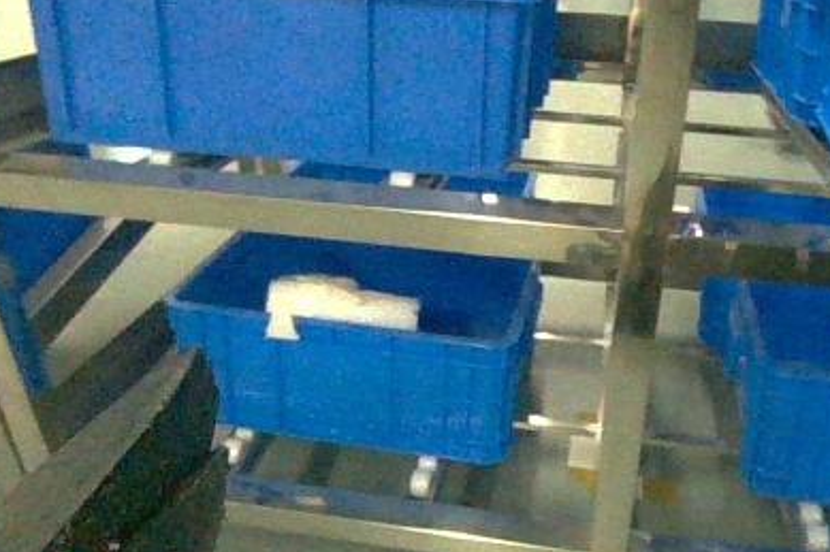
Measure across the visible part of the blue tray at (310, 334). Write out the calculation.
True size ~ 41.9 cm
Endpoints: (169, 313), (522, 366)
Size in the image = sqrt((522 - 169)**2 + (366 - 313)**2) = 357 px
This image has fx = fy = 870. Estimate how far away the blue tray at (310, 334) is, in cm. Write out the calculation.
Depth = focal length * true size / size in the image = 870 * 41.9 / 357 = 102.1 cm
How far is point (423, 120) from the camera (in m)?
0.755
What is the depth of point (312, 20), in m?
0.735
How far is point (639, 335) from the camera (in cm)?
76.3
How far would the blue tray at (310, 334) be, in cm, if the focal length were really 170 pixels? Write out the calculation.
Depth = focal length * true size / size in the image = 170 * 41.9 / 357 = 20.0 cm
